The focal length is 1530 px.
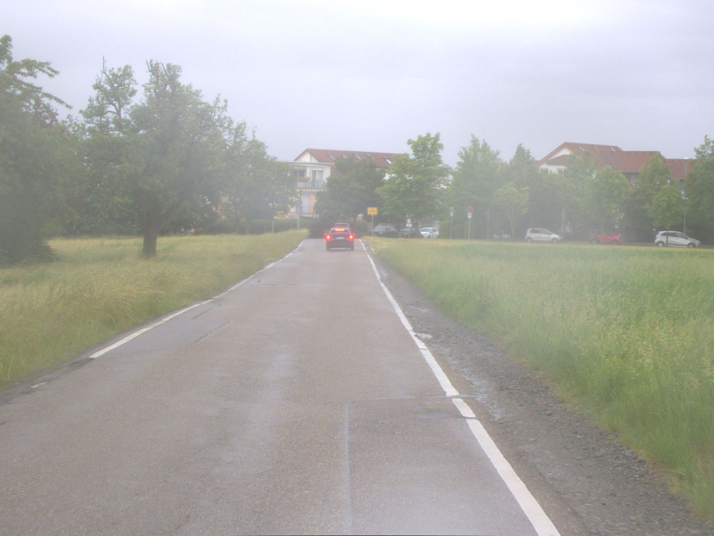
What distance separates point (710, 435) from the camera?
34.7 ft

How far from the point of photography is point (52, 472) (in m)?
9.80

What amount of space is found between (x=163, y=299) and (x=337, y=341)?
6.76 m

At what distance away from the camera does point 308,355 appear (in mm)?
18934

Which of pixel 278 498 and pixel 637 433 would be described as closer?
pixel 278 498

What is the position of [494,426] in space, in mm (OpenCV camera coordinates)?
(1156, 1324, 12859)

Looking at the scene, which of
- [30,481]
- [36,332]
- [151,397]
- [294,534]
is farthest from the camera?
[36,332]

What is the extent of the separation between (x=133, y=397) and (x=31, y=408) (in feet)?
3.54

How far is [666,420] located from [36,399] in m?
5.94

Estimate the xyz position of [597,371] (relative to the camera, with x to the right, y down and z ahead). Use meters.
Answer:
(2.38, 1.02, 15.18)

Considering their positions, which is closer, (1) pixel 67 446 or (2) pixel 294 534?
(2) pixel 294 534

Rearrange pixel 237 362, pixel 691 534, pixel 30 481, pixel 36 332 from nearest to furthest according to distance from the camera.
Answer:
pixel 691 534
pixel 30 481
pixel 36 332
pixel 237 362

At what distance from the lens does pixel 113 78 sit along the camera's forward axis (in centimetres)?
6352

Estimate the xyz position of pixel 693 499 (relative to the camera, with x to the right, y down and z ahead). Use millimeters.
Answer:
(2045, 1397, 9314)

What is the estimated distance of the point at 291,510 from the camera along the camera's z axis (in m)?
8.56

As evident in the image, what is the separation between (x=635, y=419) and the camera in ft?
40.1

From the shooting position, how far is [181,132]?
2455 inches

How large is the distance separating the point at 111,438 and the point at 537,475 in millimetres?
3229

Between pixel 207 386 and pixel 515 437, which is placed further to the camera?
pixel 207 386

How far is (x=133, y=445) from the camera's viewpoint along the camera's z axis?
11075mm

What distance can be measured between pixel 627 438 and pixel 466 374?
5.72 m

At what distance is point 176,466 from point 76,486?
985mm

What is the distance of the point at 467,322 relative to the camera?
90.5ft
